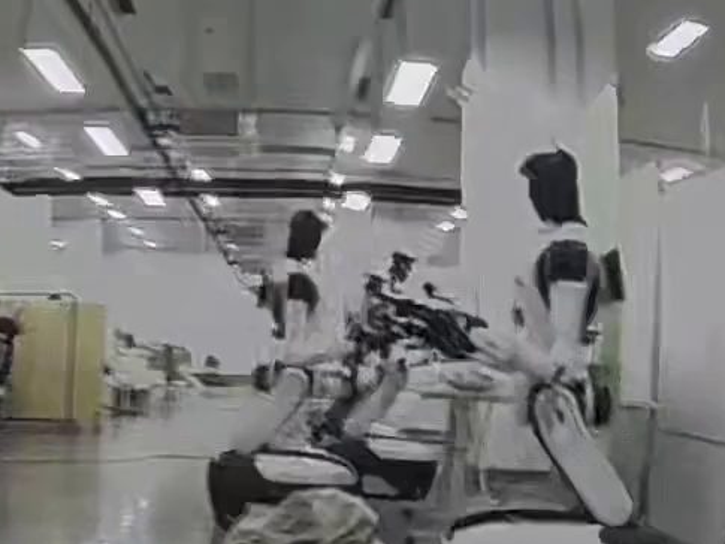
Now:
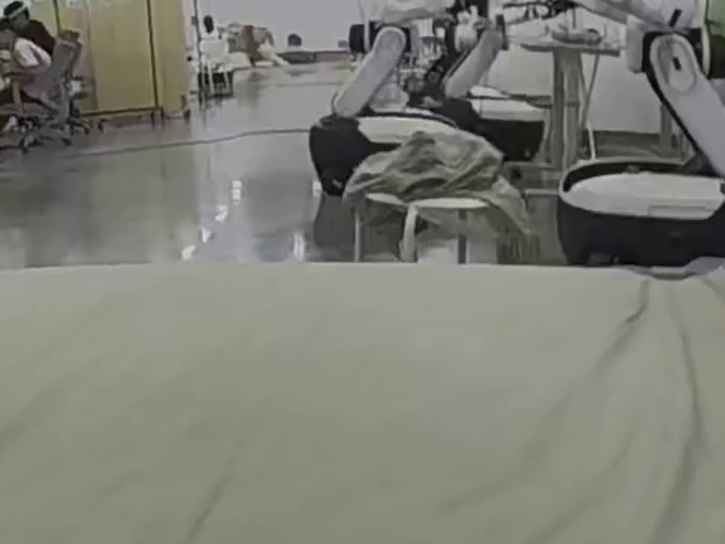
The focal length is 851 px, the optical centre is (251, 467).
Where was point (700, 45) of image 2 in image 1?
[584, 395]
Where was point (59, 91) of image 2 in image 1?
out of view
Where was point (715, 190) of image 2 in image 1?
[594, 537]
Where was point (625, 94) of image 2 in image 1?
[516, 437]
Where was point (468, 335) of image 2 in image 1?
out of view
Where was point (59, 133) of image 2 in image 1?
out of view
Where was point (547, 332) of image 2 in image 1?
out of view
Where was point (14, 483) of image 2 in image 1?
out of view
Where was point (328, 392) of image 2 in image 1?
out of view
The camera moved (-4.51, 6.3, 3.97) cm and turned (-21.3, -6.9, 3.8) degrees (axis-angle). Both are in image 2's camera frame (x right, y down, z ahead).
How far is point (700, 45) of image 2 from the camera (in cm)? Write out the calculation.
In image 1: (584, 395)
Lens distortion: too large to triangulate
Estimated depth ≈ 214.4 cm
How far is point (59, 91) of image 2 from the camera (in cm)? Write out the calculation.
In image 1: out of view, so can't triangulate
Estimated depth ≈ 676.1 cm
